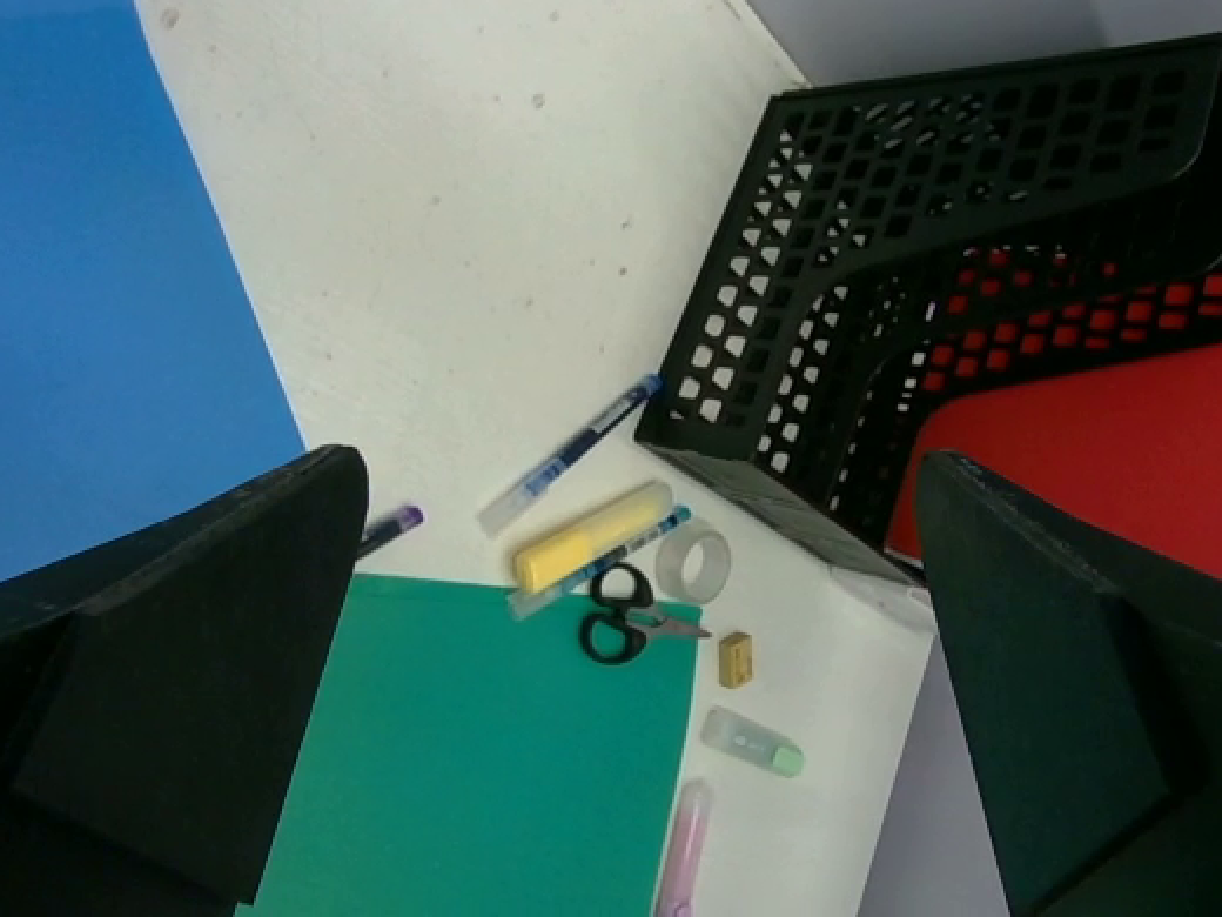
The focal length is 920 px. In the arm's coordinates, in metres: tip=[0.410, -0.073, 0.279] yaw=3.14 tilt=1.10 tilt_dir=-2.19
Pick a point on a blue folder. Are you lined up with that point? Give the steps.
Blue folder: at (99, 393)
Spot straight below the gripper: (99, 379)
Error right in the picture ≈ 0.000 m
Error up in the picture ≈ -0.005 m
Picture right, in the arm's axes = (cos(yaw), sin(yaw)) = (cos(3.14), sin(3.14)) = (-1.000, 0.002)
Picture up, in the arm's axes = (-sin(yaw), cos(yaw)) = (-0.002, -1.000)
Move = error right * picture right + error up * picture up = 0.000 * (-1.000, 0.002) + (-0.005) * (-0.002, -1.000) = (0.000, 0.005) m
Target = tip + move = (0.410, -0.073) + (0.000, 0.005) = (0.410, -0.068) m
Distance to move = sqrt(0.000^2 + 0.005^2) = 0.005 m
Lined up (within 0.02 m)? 0.005 < 0.02, so yes
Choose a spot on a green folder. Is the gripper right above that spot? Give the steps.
Green folder: at (487, 774)
Spot straight below the gripper: (99, 379)
Error right in the picture ≈ 0.173 m
Error up in the picture ≈ -0.221 m
Picture right, in the arm's axes = (cos(yaw), sin(yaw)) = (cos(3.14), sin(3.14)) = (-1.000, 0.002)
Picture up, in the arm's axes = (-sin(yaw), cos(yaw)) = (-0.002, -1.000)
Move = error right * picture right + error up * picture up = 0.173 * (-1.000, 0.002) + (-0.221) * (-0.002, -1.000) = (-0.173, 0.221) m
Target = tip + move = (0.410, -0.073) + (-0.173, 0.221) = (0.237, 0.148) m
Distance to move = sqrt((-0.173)^2 + 0.221^2) = 0.281 m
Lined up (within 0.02 m)? 0.281 >= 0.02, so no
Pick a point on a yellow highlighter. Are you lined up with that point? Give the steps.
Yellow highlighter: at (565, 551)
Spot straight below the gripper: (99, 379)
Error right in the picture ≈ 0.217 m
Error up in the picture ≈ -0.108 m
Picture right, in the arm's axes = (cos(yaw), sin(yaw)) = (cos(3.14), sin(3.14)) = (-1.000, 0.002)
Picture up, in the arm's axes = (-sin(yaw), cos(yaw)) = (-0.002, -1.000)
Move = error right * picture right + error up * picture up = 0.217 * (-1.000, 0.002) + (-0.108) * (-0.002, -1.000) = (-0.217, 0.108) m
Target = tip + move = (0.410, -0.073) + (-0.217, 0.108) = (0.193, 0.035) m
Distance to move = sqrt((-0.217)^2 + 0.108^2) = 0.242 m
Lined up (within 0.02 m)? 0.242 >= 0.02, so no
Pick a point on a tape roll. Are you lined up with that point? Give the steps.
Tape roll: at (675, 551)
Spot straight below the gripper: (99, 379)
Error right in the picture ≈ 0.317 m
Error up in the picture ≈ -0.130 m
Picture right, in the arm's axes = (cos(yaw), sin(yaw)) = (cos(3.14), sin(3.14)) = (-1.000, 0.002)
Picture up, in the arm's axes = (-sin(yaw), cos(yaw)) = (-0.002, -1.000)
Move = error right * picture right + error up * picture up = 0.317 * (-1.000, 0.002) + (-0.130) * (-0.002, -1.000) = (-0.317, 0.131) m
Target = tip + move = (0.410, -0.073) + (-0.317, 0.131) = (0.093, 0.058) m
Distance to move = sqrt((-0.317)^2 + 0.131^2) = 0.343 m
Lined up (within 0.02 m)? 0.343 >= 0.02, so no
